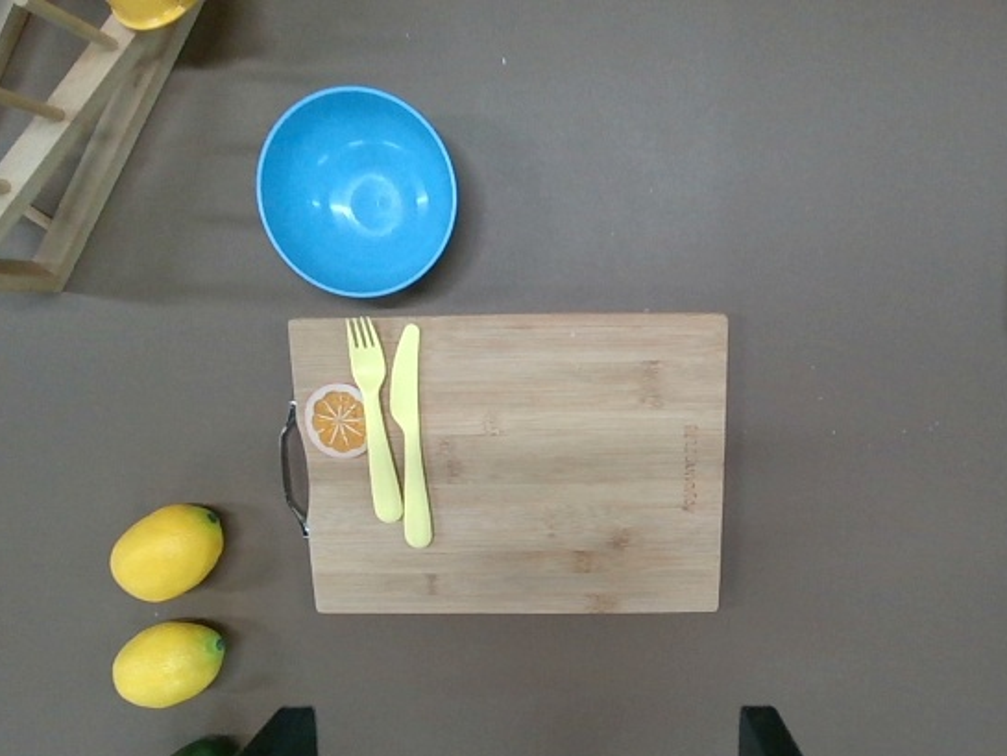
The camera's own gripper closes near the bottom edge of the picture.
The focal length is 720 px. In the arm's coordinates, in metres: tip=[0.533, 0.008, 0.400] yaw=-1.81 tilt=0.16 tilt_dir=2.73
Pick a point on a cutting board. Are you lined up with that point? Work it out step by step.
Cutting board: at (575, 426)
Going straight down, the gripper lands at: (574, 406)
Gap right in the image ≈ 0.001 m
Gap up in the image ≈ -0.015 m
Image right, in the arm's axes = (cos(yaw), sin(yaw)) = (cos(-1.81), sin(-1.81)) = (-0.237, -0.972)
Image up, in the arm's axes = (-sin(yaw), cos(yaw)) = (0.972, -0.237)
Move = gap right · image right + gap up · image up = 0.001 · (-0.237, -0.972) + (-0.015) · (0.972, -0.237) = (-0.015, 0.003) m
Target = tip + move = (0.533, 0.008) + (-0.015, 0.003) = (0.518, 0.011) m
Distance to move = √((-0.015)² + 0.003²) = 0.015 m
Lined up (within 0.02 m)? 0.015 < 0.02, so yes
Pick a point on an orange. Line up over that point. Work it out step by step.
Orange: at (337, 435)
Going straight down, the gripper lands at: (574, 406)
Gap right in the image ≈ -0.182 m
Gap up in the image ≈ -0.018 m
Image right, in the arm's axes = (cos(yaw), sin(yaw)) = (cos(-1.81), sin(-1.81)) = (-0.237, -0.972)
Image up, in the arm's axes = (-sin(yaw), cos(yaw)) = (0.972, -0.237)
Move = gap right · image right + gap up · image up = -0.182 · (-0.237, -0.972) + (-0.018) · (0.972, -0.237) = (0.026, 0.181) m
Target = tip + move = (0.533, 0.008) + (0.026, 0.181) = (0.559, 0.189) m
Distance to move = √(0.026² + 0.181²) = 0.183 m
Lined up already (within 0.02 m)? 0.183 ≥ 0.02, so no
